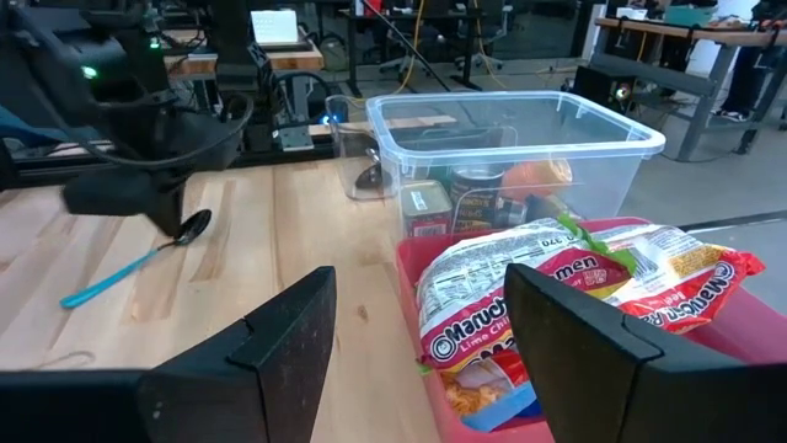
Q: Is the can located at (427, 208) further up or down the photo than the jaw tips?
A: up
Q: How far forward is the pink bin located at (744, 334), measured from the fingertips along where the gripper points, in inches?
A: 5.9 in
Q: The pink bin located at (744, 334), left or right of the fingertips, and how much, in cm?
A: right: 25.0 cm
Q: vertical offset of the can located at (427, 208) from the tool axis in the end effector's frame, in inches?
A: down: 2.4 in
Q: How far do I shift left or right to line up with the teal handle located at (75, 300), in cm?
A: left: 31.3 cm
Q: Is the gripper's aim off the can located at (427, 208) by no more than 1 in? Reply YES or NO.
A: NO
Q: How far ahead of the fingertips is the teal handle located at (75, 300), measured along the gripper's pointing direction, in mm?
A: 230 mm
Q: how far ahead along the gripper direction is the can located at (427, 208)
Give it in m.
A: 0.248 m
